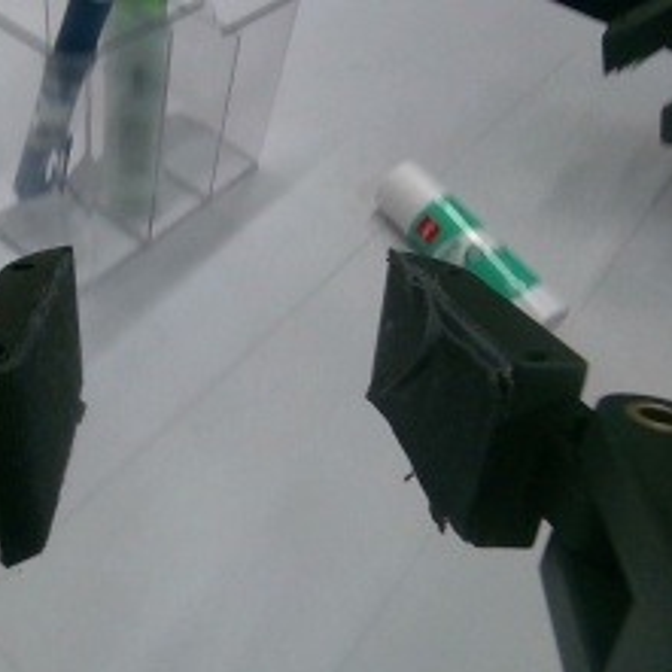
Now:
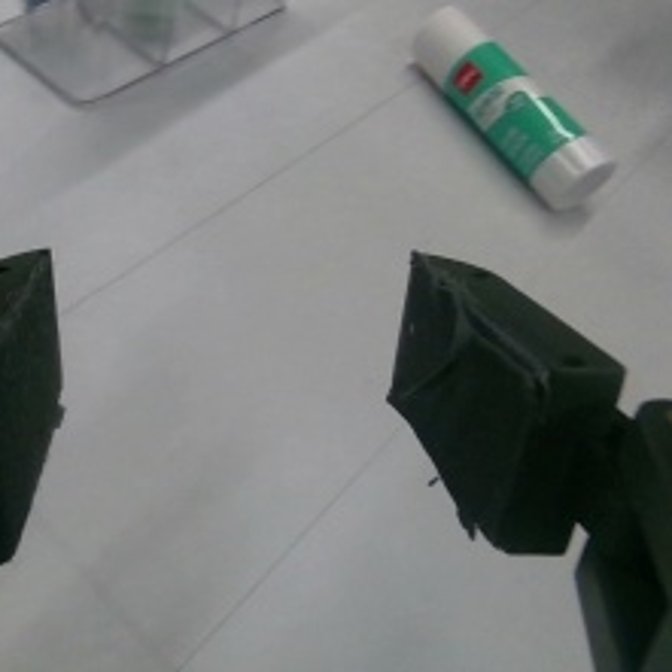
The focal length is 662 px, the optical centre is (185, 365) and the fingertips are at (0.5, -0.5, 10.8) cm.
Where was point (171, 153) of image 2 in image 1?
[162, 330]
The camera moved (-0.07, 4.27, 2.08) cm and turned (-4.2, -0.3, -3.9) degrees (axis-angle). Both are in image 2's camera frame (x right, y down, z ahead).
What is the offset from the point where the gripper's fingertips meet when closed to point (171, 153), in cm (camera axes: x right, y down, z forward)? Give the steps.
Same point in image 1: (162, 330)
Lens distortion: small
With the camera's turn undone = (162, 330) rotated by (4.2, 0.3, 3.9) degrees = (169, 280)
Parallax in y = 280 - 153 = 127 px
Pixels from centre = 280 - 365 = -85 px
Depth = (focal length × move down - pixels from centre × move ahead) / parallax = (662 × 4.27 - (-85) × 2.08) / 127 = (2826.74 - (-176.8)) / 127 = 3003.54 / 127 = 23.6 cm
Right of the camera = (x - centre x) × depth / focal length = (171 - 185) × 23.6 / 662 = -0.5 cm
Down from the camera = (y - centre y) × depth / focal length = (153 - 365) × 23.6 / 662 = -7.6 cm
From the fingertips = (right, down, depth) - fingertips = (-0.5, -7.6, 23.6) - (0.5, -0.5, 10.8) = (-1.0, -7.1, 12.8) cm
Is that point where the fingertips would close? no
